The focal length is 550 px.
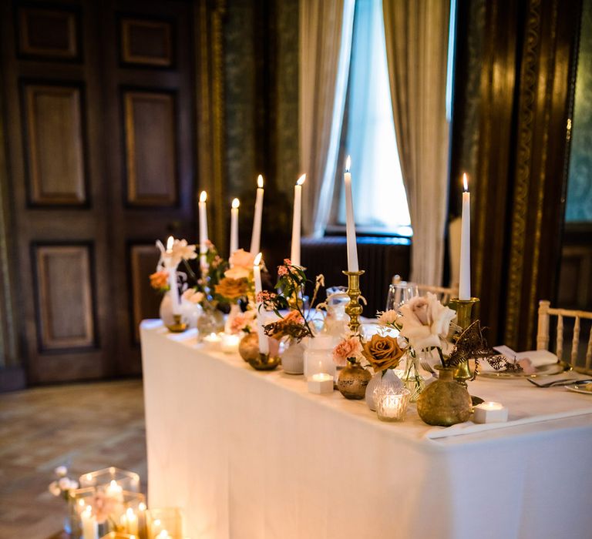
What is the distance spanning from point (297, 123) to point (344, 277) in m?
1.35

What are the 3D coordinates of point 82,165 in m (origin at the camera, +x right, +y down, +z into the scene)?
(-1.55, -0.76, 4.01)

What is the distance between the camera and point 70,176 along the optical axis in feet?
13.1

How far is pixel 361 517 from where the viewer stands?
1.13 m

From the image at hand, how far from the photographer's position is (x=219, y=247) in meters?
4.42

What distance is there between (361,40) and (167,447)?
108 inches

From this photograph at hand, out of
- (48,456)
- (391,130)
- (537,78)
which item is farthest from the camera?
(391,130)

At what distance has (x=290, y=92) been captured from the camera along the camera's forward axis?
4141mm

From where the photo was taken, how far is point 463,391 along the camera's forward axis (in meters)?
1.07

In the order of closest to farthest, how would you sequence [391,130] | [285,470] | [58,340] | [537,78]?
1. [285,470]
2. [537,78]
3. [391,130]
4. [58,340]

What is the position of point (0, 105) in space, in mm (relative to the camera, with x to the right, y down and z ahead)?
(-2023, -1126, 3777)

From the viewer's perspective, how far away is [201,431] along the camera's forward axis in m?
1.76

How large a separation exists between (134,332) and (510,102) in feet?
10.1

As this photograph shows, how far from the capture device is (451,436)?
3.33ft

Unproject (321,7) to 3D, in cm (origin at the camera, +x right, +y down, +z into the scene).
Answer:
(16, -173, 363)

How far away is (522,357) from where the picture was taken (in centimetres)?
150

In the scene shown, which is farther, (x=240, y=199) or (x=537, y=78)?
(x=240, y=199)

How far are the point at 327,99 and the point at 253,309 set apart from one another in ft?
7.88

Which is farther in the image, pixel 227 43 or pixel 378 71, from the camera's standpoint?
pixel 227 43

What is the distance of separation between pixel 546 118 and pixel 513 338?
39.2 inches

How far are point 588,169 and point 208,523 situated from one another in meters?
2.03

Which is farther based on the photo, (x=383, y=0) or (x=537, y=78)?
(x=383, y=0)

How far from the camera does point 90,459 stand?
110 inches
